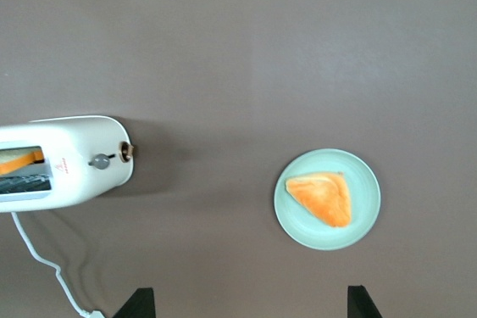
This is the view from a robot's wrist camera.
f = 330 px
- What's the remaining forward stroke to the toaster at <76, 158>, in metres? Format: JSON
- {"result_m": 0.322}
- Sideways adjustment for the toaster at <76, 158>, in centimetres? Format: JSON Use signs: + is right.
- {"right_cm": -28.1}
